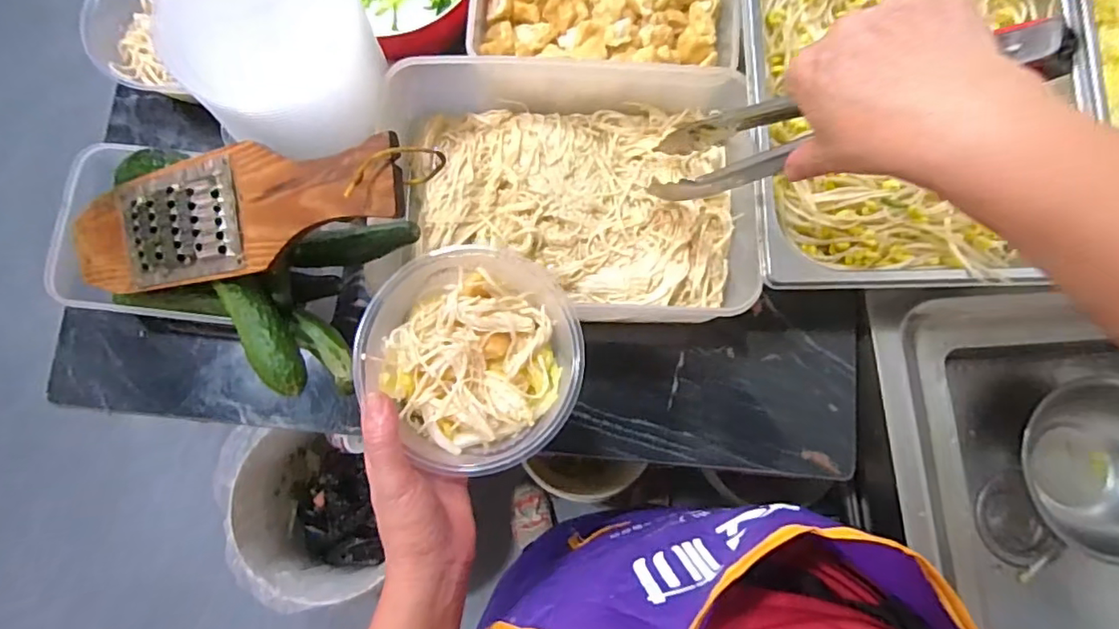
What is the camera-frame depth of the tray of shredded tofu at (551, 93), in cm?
50.4
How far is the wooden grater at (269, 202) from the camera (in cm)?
39.4
